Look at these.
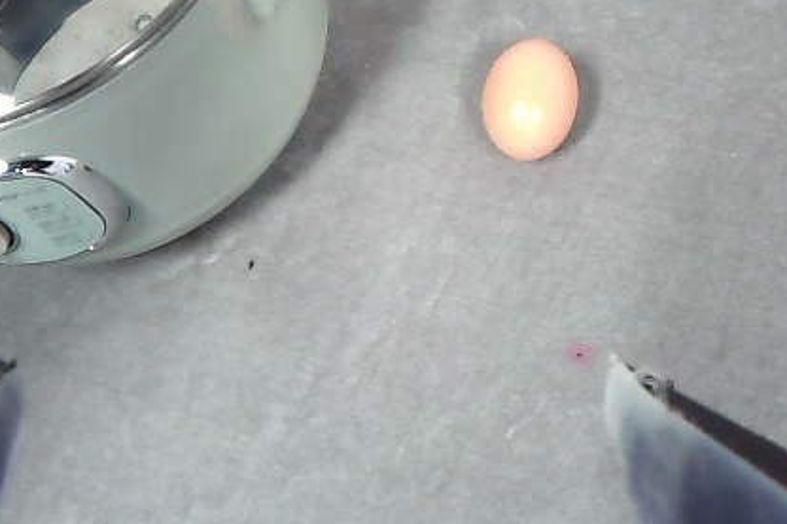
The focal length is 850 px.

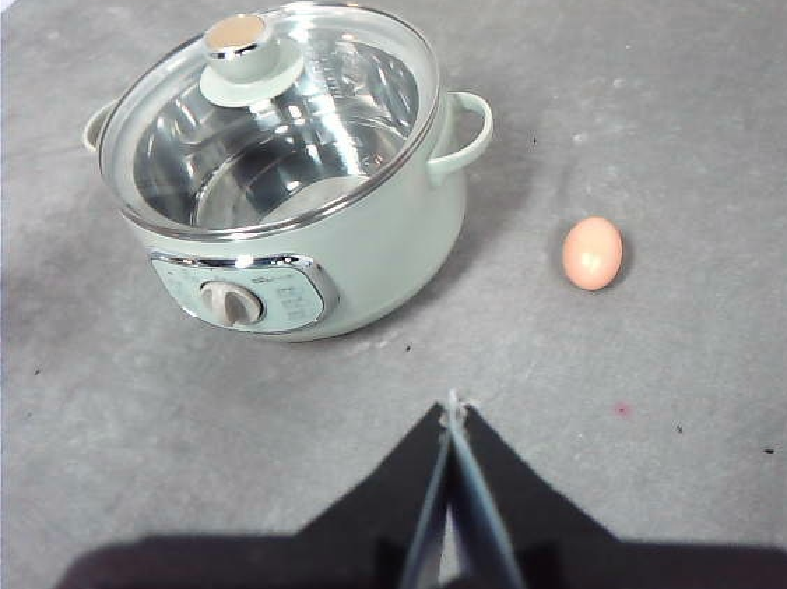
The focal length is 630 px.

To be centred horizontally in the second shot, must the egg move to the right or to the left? Left
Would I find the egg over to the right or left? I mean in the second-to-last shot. Right
